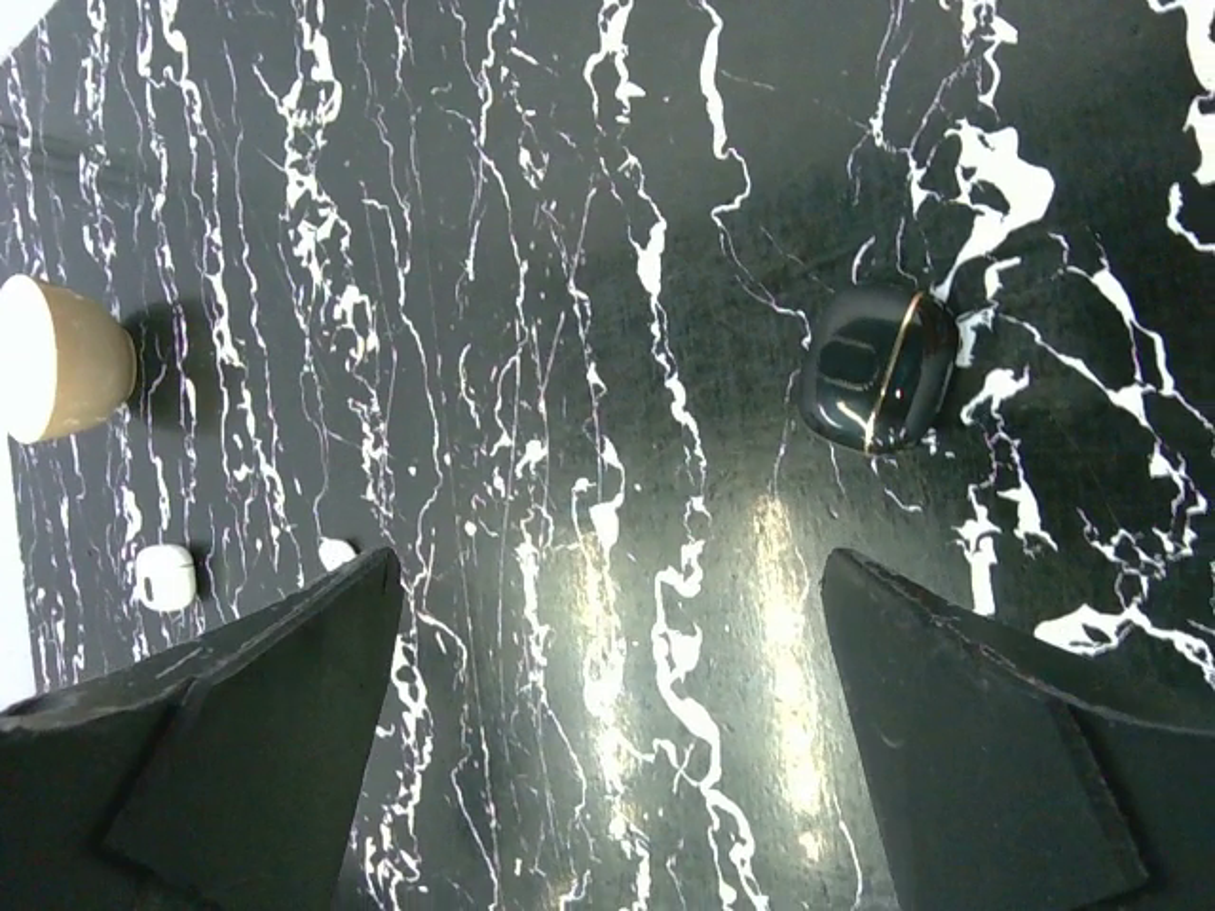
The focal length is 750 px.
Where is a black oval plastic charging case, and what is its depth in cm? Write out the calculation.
Location: (883, 342)
Edges: (851, 447), (903, 290)
Size in pixels = sqrt((903 - 851)**2 + (447 - 290)**2) = 165 px
Physical size ~ 5.1 cm
Distance from the camera = focal length * physical size / size in pixels = 750 * 5.1 / 165 = 23.2 cm
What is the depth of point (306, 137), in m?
0.419
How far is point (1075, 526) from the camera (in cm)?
22.2
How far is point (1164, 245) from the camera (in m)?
0.206
